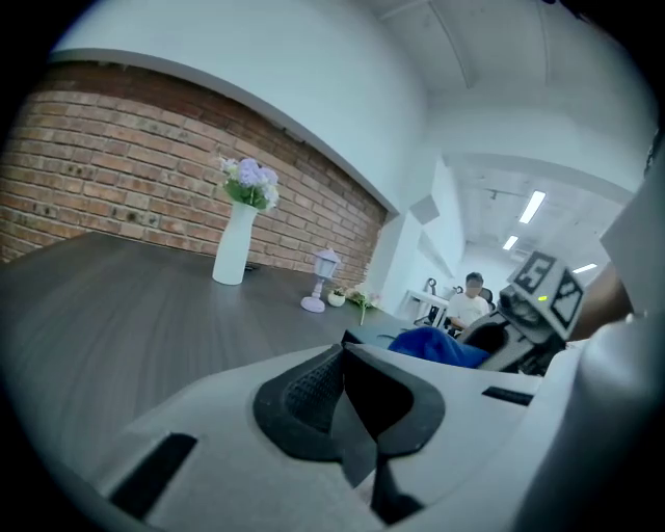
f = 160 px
[request] The blue cloth located at (437,344) closer than 70 millimeters to the lens?
[reply] No
[request] Estimate how far from the lens the surface at (290,210) is. Report lengths in millimeters. No need to be exact. Use a full sentence.
[reply] The surface at (290,210) has a depth from the camera of 776 millimeters.
[request] Distance of the surface at (264,132) from the lens in millimeters? No need to be exact. Use a full sentence.
[reply] The z-distance from the camera to the surface at (264,132) is 559 millimeters.
[request] distance the surface at (290,210) and the blue cloth located at (437,344)
Report lengths in millimeters. No need to be exact. Use a full sentence.
[reply] Taking depth into account, the surface at (290,210) and the blue cloth located at (437,344) are 817 millimeters apart.
[request] how far away is the surface at (404,143) from the surface at (472,343)
Report lengths in millimeters. No need to be exact. Use a full sentence.
[reply] The direct distance between the surface at (472,343) and the surface at (404,143) works out to 1455 millimeters.
[request] Can you tell how far the surface at (461,265) is from the camera in millimeters? No need to be exact. Use a full sentence.
[reply] The picture puts the surface at (461,265) at a depth of 4172 millimeters.
